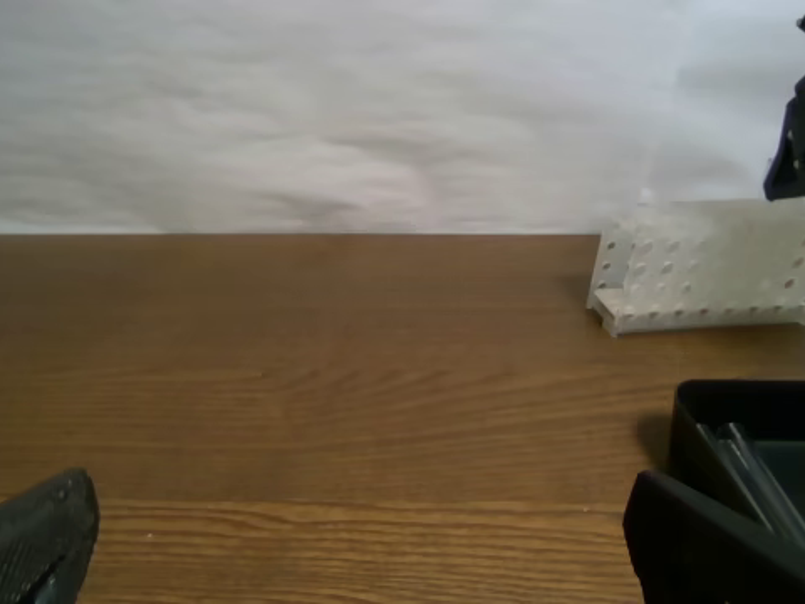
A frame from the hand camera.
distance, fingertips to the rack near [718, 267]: 43.8 cm
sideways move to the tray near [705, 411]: right: 20.1 cm
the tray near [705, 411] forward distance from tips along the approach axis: 21.0 cm
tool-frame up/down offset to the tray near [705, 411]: down: 13.4 cm
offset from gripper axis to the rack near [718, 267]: right: 26.2 cm, down: 9.0 cm
